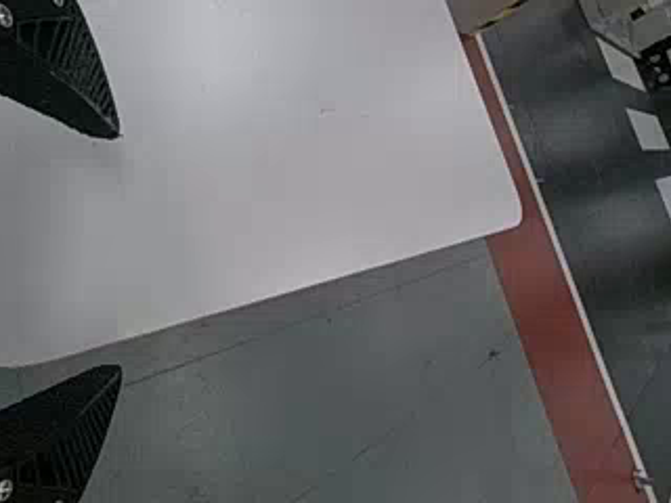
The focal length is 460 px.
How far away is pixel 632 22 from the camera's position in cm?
662.1

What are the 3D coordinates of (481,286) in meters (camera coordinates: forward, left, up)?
(2.138, -0.661, -0.158)

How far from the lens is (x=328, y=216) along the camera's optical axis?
0.35 metres

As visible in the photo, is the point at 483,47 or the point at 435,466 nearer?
the point at 435,466

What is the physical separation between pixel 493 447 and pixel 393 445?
1.952 ft

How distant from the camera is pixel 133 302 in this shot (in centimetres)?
23.1

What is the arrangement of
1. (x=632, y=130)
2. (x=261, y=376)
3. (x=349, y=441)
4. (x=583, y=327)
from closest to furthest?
(x=261, y=376) → (x=349, y=441) → (x=583, y=327) → (x=632, y=130)

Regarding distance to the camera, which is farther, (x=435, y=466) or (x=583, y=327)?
(x=583, y=327)

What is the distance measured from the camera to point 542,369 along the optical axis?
90.58 inches

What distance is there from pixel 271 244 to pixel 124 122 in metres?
0.12

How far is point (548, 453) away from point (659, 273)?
9.902 feet

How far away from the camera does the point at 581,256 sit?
313.7 centimetres

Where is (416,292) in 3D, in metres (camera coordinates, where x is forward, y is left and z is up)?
(1.795, -0.308, -0.158)

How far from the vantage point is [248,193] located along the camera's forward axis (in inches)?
12.02

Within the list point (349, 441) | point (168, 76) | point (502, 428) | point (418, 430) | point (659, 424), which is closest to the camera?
point (168, 76)

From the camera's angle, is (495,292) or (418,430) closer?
(418,430)

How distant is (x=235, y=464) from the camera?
3.603 ft

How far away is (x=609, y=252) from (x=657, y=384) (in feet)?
3.16

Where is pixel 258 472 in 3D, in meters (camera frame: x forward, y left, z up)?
(1.136, 0.195, -0.559)

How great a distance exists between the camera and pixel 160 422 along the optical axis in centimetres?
100.5

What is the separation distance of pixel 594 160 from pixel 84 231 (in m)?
4.57

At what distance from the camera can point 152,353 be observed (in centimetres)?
103.5

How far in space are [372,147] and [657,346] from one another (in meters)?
4.04
